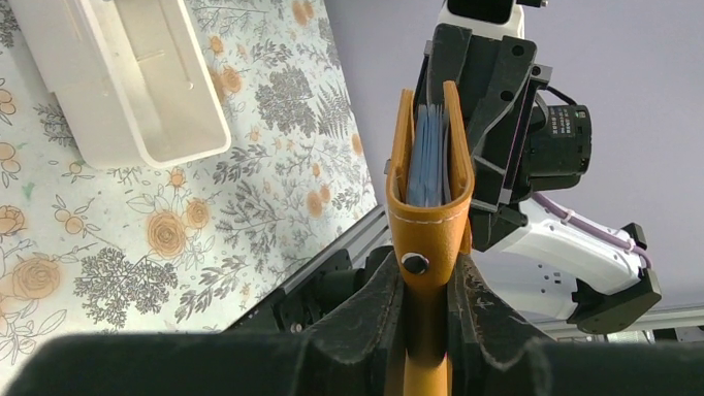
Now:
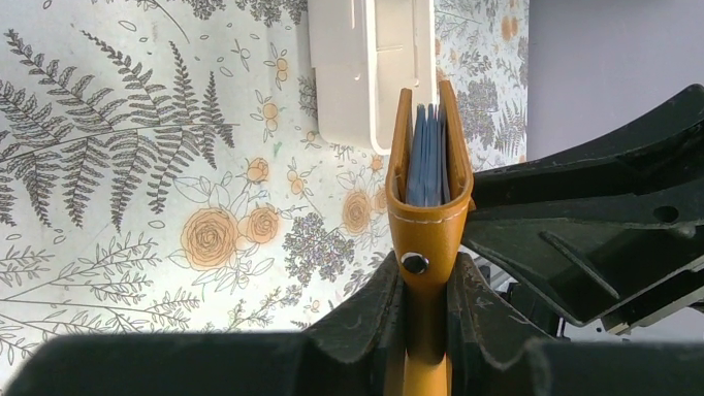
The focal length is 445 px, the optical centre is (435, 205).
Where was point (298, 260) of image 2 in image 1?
[102, 302]
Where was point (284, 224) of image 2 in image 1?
[68, 269]
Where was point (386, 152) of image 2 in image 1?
[167, 164]
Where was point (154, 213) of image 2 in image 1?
out of view
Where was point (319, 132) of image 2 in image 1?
[85, 161]
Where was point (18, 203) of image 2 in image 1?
out of view
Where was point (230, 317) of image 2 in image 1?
hidden
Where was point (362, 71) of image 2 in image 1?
[107, 86]
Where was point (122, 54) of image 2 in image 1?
out of view
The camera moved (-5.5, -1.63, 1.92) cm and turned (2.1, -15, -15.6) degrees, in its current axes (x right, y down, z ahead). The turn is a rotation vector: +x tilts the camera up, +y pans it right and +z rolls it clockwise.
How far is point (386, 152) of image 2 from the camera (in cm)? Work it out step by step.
Same point in image 1: (167, 164)
Lens distortion: small
With the camera's turn undone = (167, 164) rotated by (-2.1, 15, 15.6) degrees = (322, 136)
Parallax in x = 322 - 386 = -64 px
Pixels from centre = 322 - 435 = -113 px
Depth = (focal length * move right - pixels from centre * move ahead) / parallax = (445 * (-5.5) - (-113) * 1.92) / (-64) = (-2447.5 - (-216.96)) / (-64) = -2230.54 / (-64) = 34.9 cm
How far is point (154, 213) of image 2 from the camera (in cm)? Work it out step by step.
Same point in image 1: out of view, so can't triangulate
Estimated depth: about 25.3 cm
